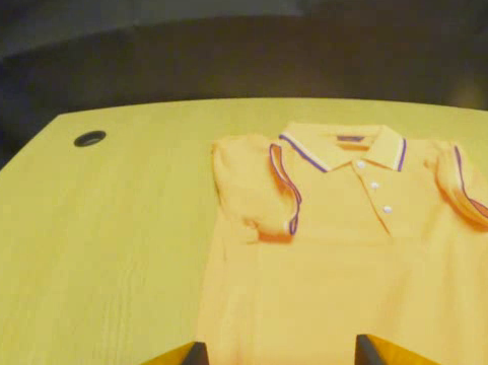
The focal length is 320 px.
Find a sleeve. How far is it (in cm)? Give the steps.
Position in the image: (259, 193)
Edge pixels: (217, 192), (295, 185)
Span in pixels = √((295 − 217)² + (192 − 185)²) = 78 px
Physical span ≈ 8.2 cm
Depth = focal length × physical span / span in pixels = 320 × 8.2 / 78 = 33.6 cm
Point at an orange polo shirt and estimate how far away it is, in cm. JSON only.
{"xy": [371, 243], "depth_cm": 28.6}
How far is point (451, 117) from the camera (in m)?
0.576
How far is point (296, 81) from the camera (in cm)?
57.1
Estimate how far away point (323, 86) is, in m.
0.583
